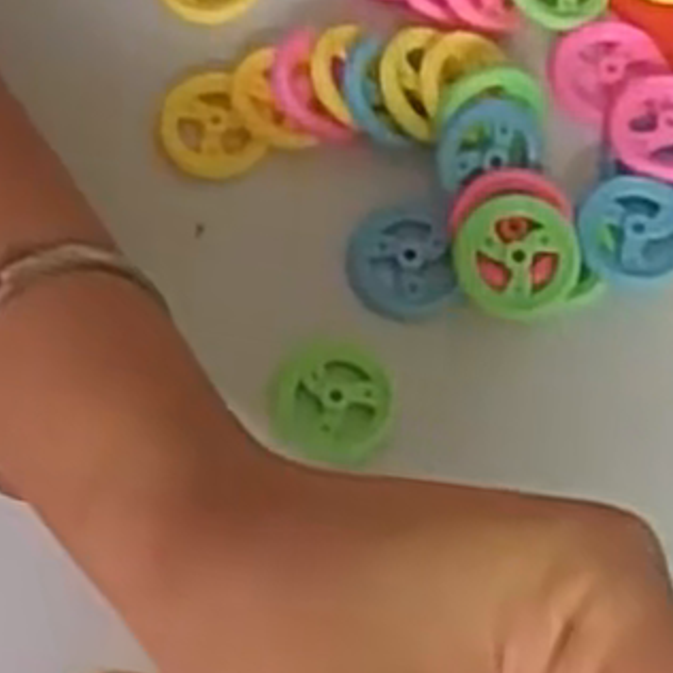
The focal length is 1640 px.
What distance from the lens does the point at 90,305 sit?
31.8 centimetres

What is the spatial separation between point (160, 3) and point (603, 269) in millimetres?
137

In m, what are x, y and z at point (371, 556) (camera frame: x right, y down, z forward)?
(0.006, 0.036, 0.269)

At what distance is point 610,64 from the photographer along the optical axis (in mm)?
426

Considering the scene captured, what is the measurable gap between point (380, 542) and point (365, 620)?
0.047 feet

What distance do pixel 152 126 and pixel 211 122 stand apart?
0.016 meters

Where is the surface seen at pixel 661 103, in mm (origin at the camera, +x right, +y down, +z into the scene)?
(82, -59, 417)

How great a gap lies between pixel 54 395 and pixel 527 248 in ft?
0.446

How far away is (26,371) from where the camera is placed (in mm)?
311

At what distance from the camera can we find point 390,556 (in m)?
0.269

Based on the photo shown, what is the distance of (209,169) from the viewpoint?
1.376ft

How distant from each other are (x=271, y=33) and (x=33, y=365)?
15.4 centimetres

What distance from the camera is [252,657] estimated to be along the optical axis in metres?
0.267

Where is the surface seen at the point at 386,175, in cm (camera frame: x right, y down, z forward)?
(1.2, -4.1, 41.5)

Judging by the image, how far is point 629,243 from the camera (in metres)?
0.404

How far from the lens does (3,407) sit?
314 millimetres

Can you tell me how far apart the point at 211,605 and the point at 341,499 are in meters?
0.029

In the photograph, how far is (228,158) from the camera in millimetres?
419
